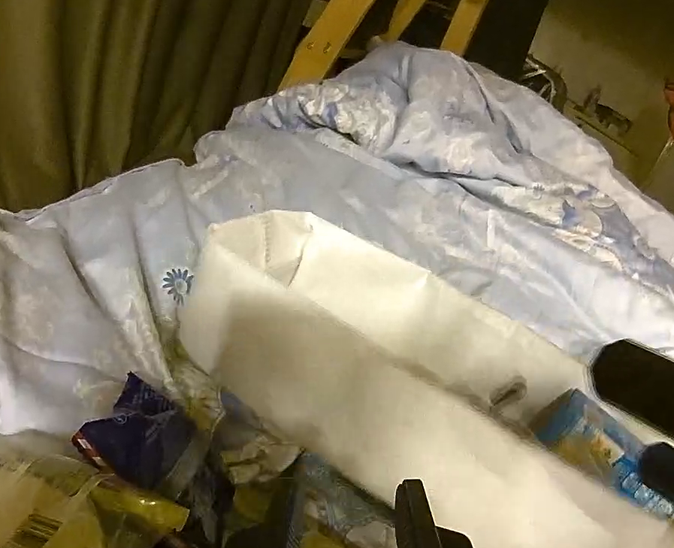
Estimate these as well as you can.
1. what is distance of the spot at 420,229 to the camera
Roughly 0.533 metres.
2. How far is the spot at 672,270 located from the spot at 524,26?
Roughly 0.886 metres.
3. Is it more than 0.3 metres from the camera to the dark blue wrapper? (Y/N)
N.
